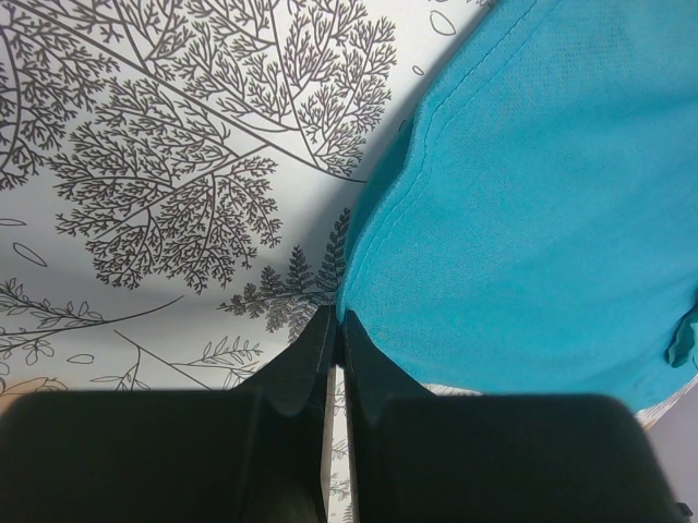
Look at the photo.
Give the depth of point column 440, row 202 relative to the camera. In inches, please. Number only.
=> 6.1
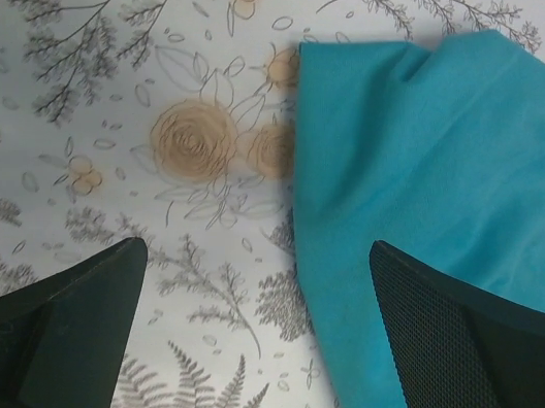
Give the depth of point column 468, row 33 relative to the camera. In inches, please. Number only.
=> 7.8
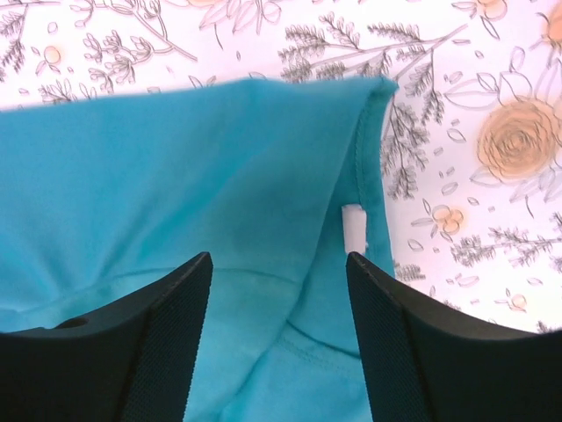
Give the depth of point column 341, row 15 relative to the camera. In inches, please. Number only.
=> 6.6
